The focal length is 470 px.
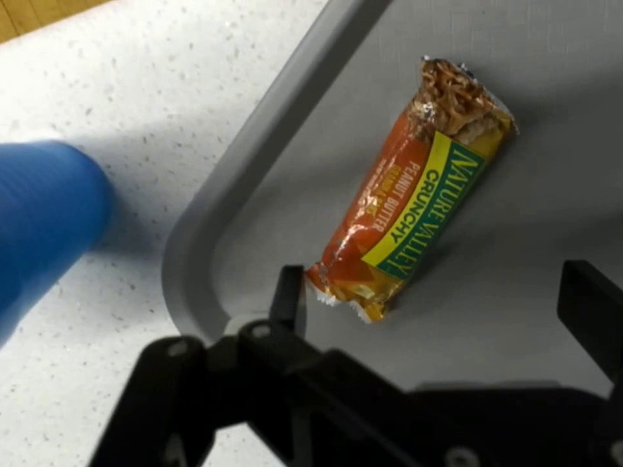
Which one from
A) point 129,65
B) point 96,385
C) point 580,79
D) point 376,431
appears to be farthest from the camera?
point 96,385

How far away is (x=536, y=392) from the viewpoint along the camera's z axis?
0.297ft

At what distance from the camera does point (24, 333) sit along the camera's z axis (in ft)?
0.925

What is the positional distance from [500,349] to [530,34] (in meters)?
0.160

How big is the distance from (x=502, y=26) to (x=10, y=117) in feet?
0.774

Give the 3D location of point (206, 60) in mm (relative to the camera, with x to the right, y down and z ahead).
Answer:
(-49, -80, 223)

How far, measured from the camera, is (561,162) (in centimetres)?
21.8

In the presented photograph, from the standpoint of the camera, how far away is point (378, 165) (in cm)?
21.0

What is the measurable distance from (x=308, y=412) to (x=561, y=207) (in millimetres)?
187

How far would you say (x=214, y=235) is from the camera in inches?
9.59

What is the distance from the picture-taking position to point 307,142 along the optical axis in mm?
227

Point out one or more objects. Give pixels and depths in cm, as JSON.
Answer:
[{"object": "orange packet", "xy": [413, 191], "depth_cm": 20.5}]

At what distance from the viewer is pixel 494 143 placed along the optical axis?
0.639 ft

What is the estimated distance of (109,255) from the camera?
0.856 feet

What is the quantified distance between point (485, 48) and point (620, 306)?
134 mm

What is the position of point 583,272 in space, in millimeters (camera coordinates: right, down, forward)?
(84, 12, 140)

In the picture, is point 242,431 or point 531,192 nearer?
point 531,192

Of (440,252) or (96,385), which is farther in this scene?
(96,385)
